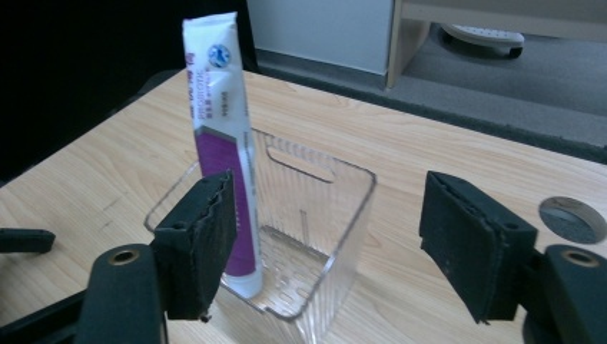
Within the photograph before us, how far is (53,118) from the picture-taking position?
50.17 inches

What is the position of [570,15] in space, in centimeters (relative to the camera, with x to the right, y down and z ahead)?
(83.5, -48.9, 96.7)

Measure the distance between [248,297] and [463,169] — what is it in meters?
0.244

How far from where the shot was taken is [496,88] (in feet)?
4.506

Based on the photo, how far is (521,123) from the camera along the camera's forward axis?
120.6cm

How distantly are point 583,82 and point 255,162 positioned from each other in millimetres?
1714

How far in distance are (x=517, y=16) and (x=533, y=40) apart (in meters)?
0.783

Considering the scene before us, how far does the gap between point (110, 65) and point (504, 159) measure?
1.576 m

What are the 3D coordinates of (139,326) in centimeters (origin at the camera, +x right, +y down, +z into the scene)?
(-2.6, 2.4, 4.8)

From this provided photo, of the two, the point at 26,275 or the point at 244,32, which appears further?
the point at 244,32

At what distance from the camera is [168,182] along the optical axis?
0.348 metres

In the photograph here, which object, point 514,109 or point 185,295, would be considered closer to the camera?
point 185,295

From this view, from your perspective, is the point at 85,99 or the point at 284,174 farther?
the point at 85,99

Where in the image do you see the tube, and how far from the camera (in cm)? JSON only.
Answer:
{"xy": [221, 151], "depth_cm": 19.7}

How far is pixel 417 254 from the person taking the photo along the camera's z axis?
26.3 cm

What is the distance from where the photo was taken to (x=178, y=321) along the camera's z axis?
0.800 feet

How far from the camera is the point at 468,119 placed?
4.090ft

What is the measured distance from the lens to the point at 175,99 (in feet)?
1.526
